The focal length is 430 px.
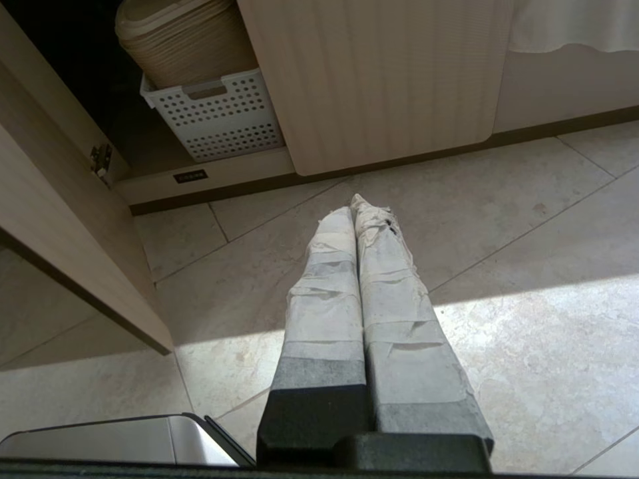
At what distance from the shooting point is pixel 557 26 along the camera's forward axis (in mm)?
692

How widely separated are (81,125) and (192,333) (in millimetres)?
474

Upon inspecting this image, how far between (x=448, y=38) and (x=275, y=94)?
302 mm

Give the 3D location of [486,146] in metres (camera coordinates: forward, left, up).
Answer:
(0.928, -0.363, 0.202)

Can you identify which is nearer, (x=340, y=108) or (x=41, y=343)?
(x=340, y=108)

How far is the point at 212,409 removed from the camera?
0.732m

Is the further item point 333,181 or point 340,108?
point 333,181

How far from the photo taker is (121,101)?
3.923 feet

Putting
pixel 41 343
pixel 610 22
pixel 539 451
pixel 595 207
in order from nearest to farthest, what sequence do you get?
pixel 539 451, pixel 610 22, pixel 595 207, pixel 41 343

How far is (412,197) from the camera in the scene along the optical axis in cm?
89.9

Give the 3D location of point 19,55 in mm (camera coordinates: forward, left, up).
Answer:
(724, 511, 314)

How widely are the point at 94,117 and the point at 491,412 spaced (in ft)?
3.759

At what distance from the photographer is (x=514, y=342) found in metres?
0.690

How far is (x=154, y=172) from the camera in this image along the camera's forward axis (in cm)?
98.0

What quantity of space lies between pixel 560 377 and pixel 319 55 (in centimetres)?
63.3

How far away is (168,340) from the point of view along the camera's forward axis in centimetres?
81.1

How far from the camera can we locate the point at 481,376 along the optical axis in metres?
0.671

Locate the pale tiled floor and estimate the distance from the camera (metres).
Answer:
[557, 279], 0.735 metres
